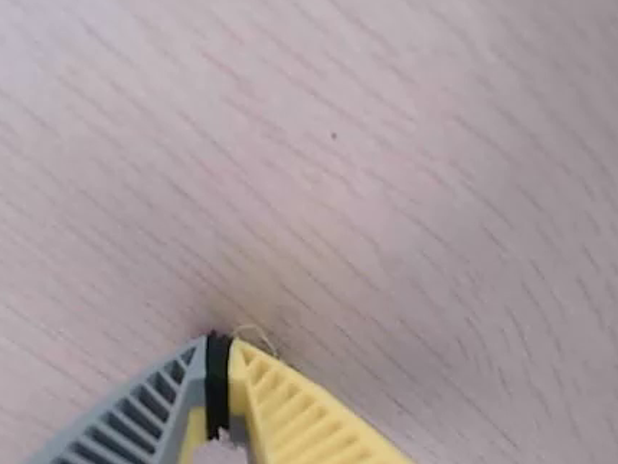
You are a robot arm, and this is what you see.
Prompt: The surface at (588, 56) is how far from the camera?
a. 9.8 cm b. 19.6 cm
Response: a

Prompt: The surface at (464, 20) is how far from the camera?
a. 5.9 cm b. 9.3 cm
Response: b

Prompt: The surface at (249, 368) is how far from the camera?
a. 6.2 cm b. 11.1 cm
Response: b

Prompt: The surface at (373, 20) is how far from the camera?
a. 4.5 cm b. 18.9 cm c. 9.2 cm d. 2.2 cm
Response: c

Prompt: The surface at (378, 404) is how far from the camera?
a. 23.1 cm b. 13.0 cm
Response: b

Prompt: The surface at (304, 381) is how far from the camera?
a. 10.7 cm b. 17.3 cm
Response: a

